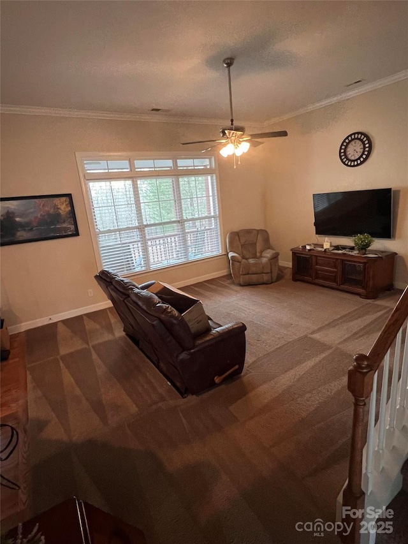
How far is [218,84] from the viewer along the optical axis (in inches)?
138

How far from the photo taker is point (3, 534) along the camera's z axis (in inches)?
44.3

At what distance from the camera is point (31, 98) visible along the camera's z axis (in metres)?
3.41

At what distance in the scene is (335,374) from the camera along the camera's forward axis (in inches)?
103

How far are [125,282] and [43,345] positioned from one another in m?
1.89

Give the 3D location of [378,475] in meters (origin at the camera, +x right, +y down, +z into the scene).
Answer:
(0.87, 1.02, 1.38)

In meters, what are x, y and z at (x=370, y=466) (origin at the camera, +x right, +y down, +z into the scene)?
(0.76, 0.90, 1.27)

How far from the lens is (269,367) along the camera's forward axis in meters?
2.78

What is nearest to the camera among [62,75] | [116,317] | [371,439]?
[371,439]

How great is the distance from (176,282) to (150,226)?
1.20 m

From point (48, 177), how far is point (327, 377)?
4.39m

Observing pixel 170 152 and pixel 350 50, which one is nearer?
pixel 350 50

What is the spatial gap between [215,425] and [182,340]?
27.5 inches

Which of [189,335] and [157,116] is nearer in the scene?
[189,335]

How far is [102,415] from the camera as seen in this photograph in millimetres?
2365

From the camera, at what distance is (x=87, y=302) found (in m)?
4.60

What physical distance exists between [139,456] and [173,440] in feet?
0.83

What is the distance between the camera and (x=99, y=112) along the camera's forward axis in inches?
164

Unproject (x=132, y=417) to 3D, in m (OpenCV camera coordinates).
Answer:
(-0.59, 1.22, 2.31)

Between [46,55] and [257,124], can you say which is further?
[257,124]

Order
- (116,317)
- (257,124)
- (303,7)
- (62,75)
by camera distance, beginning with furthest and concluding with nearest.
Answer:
(257,124), (116,317), (62,75), (303,7)

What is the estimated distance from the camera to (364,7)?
222cm

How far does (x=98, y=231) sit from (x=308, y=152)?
160 inches
